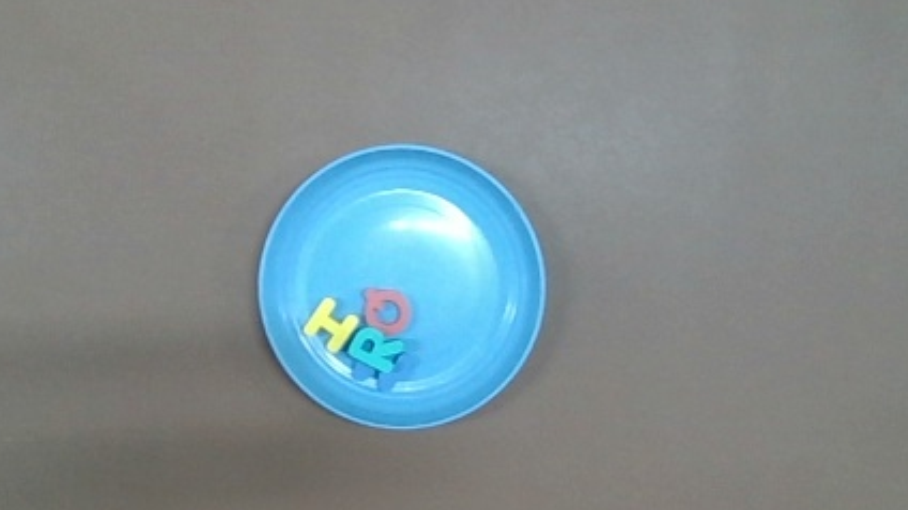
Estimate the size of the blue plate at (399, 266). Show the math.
True size: about 19.7 cm
Edge pixels: (260, 287), (545, 287)
Size in pixels = 545 - 260 = 285 px
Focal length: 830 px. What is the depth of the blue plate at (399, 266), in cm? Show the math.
Distance from the camera = focal length * true size / size in pixels = 830 * 19.7 / 285 = 57.4 cm
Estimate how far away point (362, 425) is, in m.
0.606
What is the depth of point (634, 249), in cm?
59.4
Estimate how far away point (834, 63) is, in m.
0.582
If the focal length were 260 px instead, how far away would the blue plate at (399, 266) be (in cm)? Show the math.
Distance from the camera = focal length * true size / size in pixels = 260 * 19.7 / 285 = 18.0 cm
